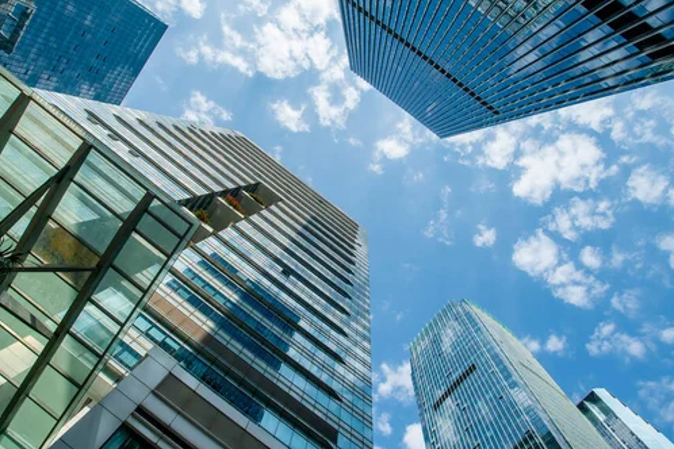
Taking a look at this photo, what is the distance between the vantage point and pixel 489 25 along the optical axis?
4475 centimetres

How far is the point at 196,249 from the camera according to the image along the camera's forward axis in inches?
971

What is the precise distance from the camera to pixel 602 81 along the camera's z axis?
42487mm

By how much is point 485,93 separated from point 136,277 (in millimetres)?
65171

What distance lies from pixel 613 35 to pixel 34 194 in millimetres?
40475

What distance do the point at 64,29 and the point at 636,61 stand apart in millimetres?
85330

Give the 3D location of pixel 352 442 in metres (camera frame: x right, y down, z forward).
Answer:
(0.74, 11.00, 20.85)

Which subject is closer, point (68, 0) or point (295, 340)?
point (295, 340)

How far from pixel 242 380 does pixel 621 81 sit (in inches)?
1755

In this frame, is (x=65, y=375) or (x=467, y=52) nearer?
(x=65, y=375)

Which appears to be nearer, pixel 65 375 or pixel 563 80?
pixel 65 375

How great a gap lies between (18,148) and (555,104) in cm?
6093

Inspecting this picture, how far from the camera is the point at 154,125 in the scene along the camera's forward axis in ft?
130

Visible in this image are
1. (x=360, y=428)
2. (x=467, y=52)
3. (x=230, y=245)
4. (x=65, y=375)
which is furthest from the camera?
(x=467, y=52)

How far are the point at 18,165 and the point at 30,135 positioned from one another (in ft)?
1.92

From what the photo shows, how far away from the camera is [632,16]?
3044 cm

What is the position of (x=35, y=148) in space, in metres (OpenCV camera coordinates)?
(-5.45, -1.38, 7.18)

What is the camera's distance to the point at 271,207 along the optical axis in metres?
44.1

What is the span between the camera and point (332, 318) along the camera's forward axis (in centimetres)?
3216

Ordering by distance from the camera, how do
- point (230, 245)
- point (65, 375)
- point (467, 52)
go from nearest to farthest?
point (65, 375) < point (230, 245) < point (467, 52)

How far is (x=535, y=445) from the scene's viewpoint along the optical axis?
67161 mm

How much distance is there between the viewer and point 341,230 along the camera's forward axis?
59557 millimetres

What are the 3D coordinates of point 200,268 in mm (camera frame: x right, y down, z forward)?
(-7924, 2550, 23493)
